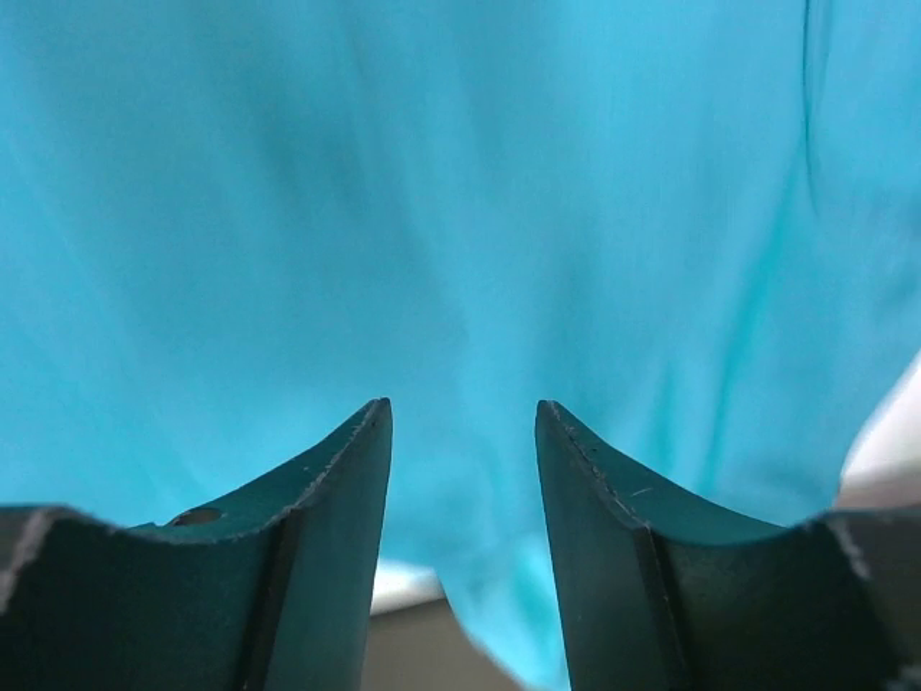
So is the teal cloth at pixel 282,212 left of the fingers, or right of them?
left
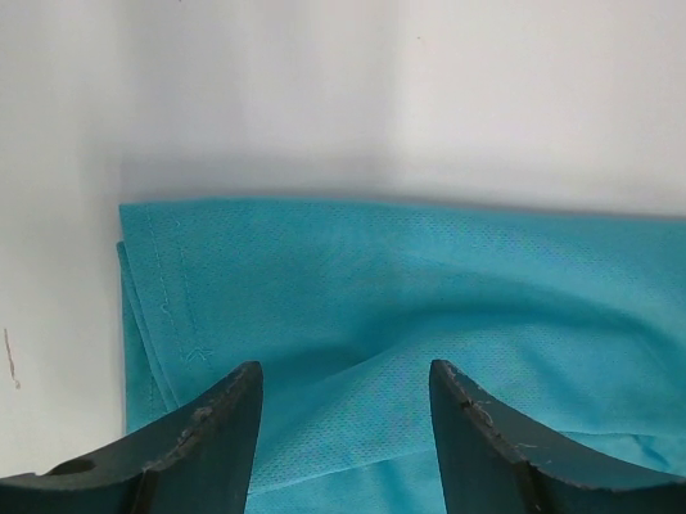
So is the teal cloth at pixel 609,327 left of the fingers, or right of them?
right
